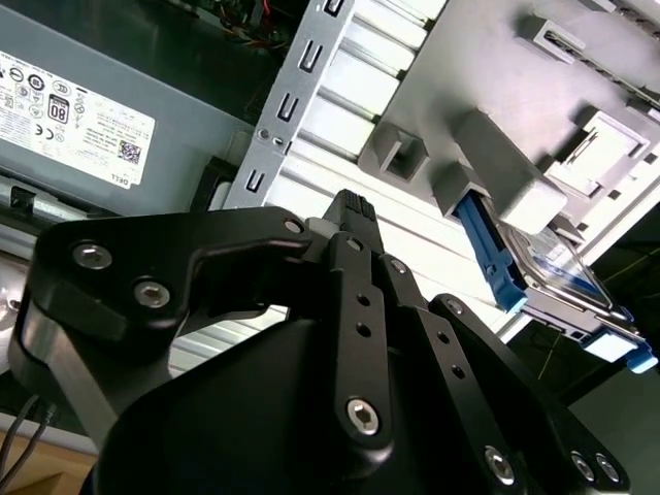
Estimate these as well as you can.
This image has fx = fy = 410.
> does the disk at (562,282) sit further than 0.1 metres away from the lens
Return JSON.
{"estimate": true}
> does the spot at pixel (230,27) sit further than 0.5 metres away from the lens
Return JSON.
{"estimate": false}
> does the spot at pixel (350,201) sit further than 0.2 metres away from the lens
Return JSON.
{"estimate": false}
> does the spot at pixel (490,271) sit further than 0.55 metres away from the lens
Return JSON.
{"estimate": false}
